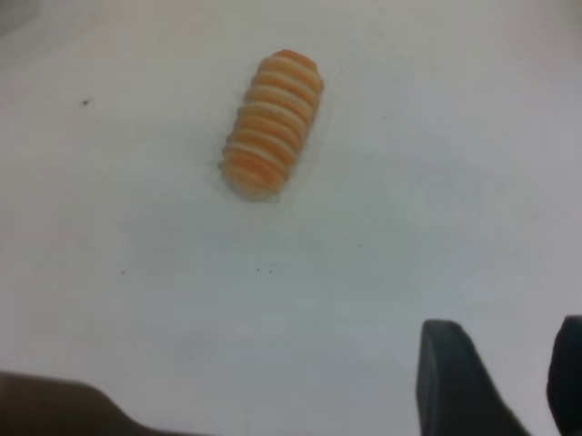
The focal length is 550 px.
**Range to point column 564, row 387? Report lengths in centimeters. Answer in a sentence.**
Point column 564, row 387 is at a depth of 12 cm.

**Range to point column 406, row 83? Report lengths in centimeters. Answer in a sentence.**
Point column 406, row 83 is at a depth of 54 cm.

**Range to point column 256, row 135? Report lengths in centimeters. Answer in a sentence.**
Point column 256, row 135 is at a depth of 45 cm.

**Range to point column 17, row 344? Report lengths in centimeters. Answer in a sentence.**
Point column 17, row 344 is at a depth of 41 cm.

**Range to point column 185, row 83? Report lengths in centimeters. Answer in a sentence.**
Point column 185, row 83 is at a depth of 52 cm.

**Range to point column 352, row 56? Report lengths in centimeters. Answer in a sentence.**
Point column 352, row 56 is at a depth of 55 cm.

**What's the camera's distance to point column 195, row 402? Report lengths in centimeters. Answer in a sentence.**
Measured from the camera, point column 195, row 402 is 40 cm away.

